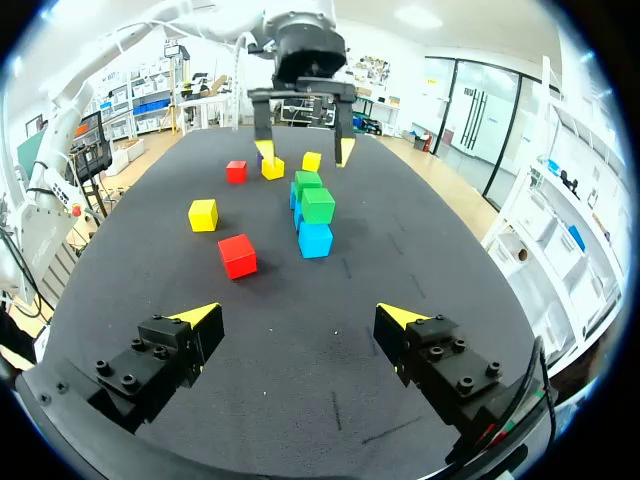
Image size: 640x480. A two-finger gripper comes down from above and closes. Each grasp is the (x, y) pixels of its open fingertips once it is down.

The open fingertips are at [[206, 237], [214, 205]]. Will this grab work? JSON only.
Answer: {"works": true}

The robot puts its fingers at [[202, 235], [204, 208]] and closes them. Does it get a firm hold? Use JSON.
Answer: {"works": true}

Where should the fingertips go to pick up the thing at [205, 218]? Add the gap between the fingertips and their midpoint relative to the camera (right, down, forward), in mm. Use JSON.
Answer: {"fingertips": [[186, 221], [224, 219]], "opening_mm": 53, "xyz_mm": [-132, -16, 255]}

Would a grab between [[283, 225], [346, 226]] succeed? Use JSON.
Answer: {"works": true}

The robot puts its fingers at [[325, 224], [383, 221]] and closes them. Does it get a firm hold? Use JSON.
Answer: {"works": false, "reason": "finger_hits_object"}

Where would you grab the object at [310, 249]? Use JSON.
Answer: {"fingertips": [[291, 224], [338, 222]]}

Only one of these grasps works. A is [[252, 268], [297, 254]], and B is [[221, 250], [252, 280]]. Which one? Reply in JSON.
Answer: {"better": "B", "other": "finger_hits_object"}

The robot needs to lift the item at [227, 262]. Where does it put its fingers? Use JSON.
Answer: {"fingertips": [[215, 270], [261, 254]]}

